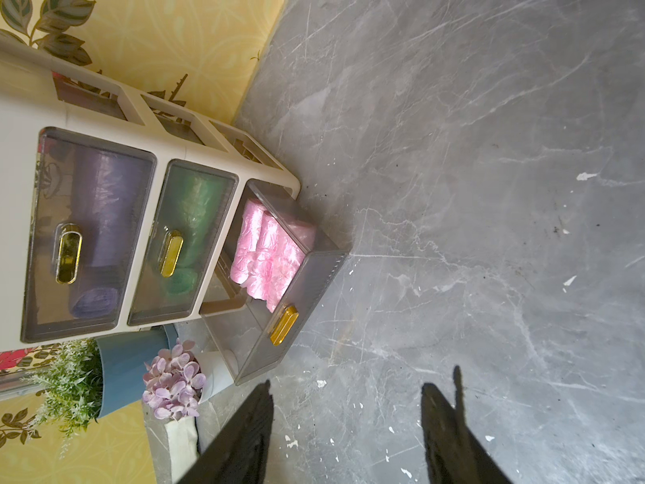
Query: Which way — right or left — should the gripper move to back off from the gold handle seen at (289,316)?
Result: right
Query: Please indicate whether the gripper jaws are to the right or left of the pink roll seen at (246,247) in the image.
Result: right
